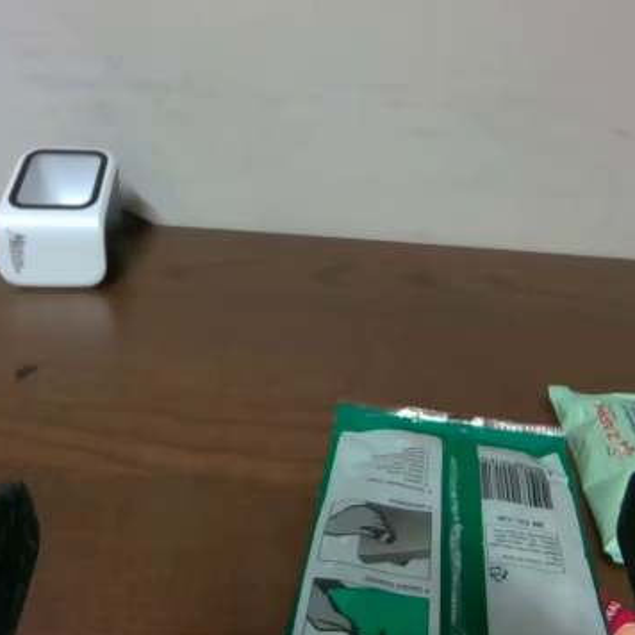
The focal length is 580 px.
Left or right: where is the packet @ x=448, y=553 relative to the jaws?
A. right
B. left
A.
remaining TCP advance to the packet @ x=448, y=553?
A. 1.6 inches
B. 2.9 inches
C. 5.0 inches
C.
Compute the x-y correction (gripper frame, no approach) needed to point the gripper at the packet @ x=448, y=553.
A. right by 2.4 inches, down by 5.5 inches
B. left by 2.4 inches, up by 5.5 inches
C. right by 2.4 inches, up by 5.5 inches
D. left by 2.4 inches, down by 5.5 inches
A.
